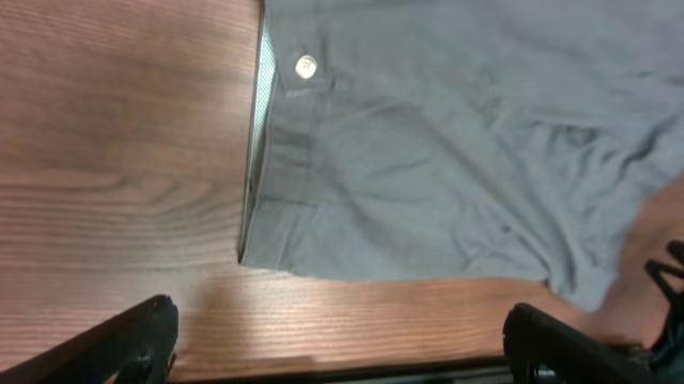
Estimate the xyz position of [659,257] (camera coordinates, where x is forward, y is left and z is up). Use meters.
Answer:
(0.512, -0.472, -0.097)

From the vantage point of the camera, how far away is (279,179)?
307 millimetres

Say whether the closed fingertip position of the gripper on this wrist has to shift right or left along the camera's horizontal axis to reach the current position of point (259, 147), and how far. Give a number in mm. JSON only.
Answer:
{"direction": "left", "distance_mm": 70}

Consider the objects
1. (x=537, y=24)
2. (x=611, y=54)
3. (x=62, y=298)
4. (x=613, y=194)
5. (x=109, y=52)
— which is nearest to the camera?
(x=109, y=52)

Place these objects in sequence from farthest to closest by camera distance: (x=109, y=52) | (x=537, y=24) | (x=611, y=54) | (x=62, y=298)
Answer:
(x=611, y=54), (x=537, y=24), (x=62, y=298), (x=109, y=52)

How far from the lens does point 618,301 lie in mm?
514

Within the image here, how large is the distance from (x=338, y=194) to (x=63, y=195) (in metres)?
0.218

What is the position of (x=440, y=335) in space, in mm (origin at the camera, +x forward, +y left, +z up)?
(426, -120, -176)

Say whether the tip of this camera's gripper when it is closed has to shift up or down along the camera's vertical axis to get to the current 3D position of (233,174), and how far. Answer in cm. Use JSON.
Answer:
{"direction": "up", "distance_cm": 4.9}

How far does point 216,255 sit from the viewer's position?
12.21 inches

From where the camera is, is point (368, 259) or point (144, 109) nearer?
point (144, 109)

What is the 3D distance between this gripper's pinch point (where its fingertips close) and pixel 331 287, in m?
0.270

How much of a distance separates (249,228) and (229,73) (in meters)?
0.133

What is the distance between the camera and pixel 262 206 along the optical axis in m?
0.310

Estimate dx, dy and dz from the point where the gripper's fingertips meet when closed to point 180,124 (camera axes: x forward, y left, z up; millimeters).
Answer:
(174, 126, 87)

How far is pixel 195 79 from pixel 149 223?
123 mm

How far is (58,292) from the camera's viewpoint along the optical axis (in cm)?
28.0

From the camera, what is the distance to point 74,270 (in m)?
0.278

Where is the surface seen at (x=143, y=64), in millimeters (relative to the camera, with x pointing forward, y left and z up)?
(251, 145, 94)

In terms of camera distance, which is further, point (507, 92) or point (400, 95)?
point (507, 92)

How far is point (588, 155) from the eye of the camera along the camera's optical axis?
0.408 metres

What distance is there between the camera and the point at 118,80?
0.249 meters

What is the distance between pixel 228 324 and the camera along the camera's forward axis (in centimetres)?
33.5

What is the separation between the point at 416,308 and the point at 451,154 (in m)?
0.182

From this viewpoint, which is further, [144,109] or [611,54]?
[611,54]

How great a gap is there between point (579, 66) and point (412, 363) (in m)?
0.388

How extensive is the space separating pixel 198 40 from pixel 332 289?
0.256 metres
